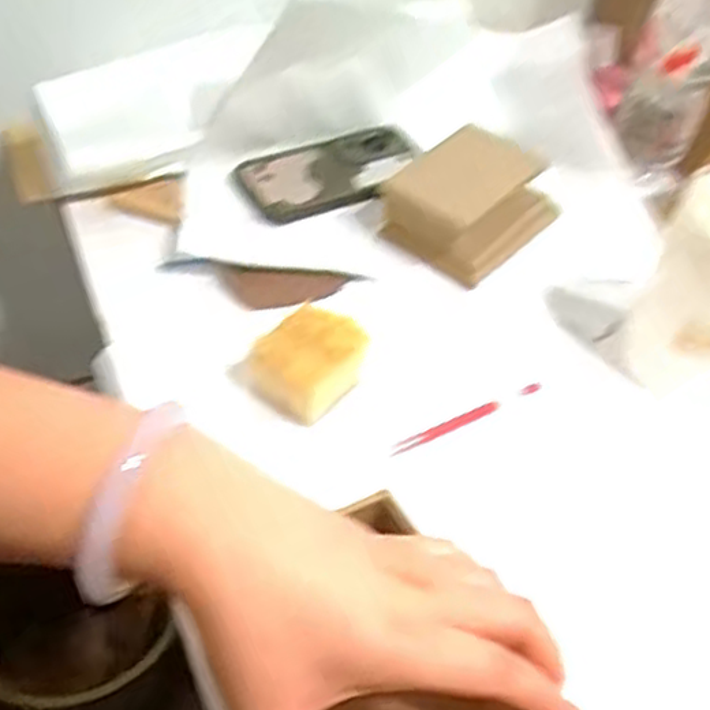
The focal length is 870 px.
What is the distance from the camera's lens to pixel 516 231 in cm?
71.6

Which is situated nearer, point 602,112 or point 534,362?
point 534,362

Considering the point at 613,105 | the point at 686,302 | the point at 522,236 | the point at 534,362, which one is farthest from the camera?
the point at 613,105

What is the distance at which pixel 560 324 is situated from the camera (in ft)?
2.187

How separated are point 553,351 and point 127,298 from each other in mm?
316

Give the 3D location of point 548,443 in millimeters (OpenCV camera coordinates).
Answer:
(131, 60, 596)

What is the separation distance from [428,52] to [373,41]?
59 millimetres

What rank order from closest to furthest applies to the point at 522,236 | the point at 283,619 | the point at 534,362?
the point at 283,619 → the point at 534,362 → the point at 522,236

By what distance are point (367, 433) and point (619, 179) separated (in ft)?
1.276

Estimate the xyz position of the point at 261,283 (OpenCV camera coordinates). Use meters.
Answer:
(-0.070, -0.053, 0.656)

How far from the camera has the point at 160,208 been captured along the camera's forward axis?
70.2 cm

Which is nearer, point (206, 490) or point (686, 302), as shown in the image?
point (206, 490)

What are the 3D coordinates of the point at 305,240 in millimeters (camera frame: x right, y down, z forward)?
(-40, -90, 697)

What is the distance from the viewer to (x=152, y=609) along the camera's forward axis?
3.390ft

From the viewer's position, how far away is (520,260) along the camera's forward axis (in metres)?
0.711

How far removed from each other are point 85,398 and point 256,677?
0.131m

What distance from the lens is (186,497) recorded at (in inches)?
12.58

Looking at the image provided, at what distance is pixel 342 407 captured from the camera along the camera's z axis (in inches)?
23.27

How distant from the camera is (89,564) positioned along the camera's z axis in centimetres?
33.0

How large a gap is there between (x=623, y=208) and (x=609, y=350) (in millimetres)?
189

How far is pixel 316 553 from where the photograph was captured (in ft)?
1.068

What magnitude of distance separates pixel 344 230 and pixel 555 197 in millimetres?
186

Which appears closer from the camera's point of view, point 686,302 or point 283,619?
point 283,619
